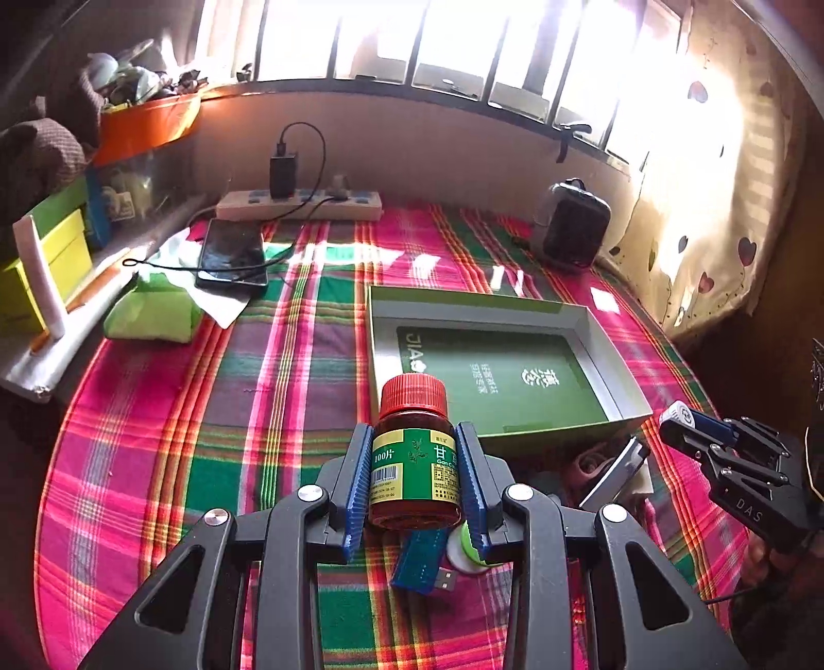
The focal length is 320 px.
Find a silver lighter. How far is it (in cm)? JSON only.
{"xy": [613, 477], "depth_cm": 18.7}
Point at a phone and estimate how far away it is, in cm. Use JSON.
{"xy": [232, 253], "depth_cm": 29.4}
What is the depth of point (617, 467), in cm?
19.1
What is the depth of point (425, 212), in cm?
51.6
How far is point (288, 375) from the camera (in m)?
0.228
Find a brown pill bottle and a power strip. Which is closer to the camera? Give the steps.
Brown pill bottle: at (415, 467), depth ~ 9.0 cm
Power strip: at (323, 210), depth ~ 42.1 cm
Compare the depths: 9.0 < 42.1
Answer: brown pill bottle
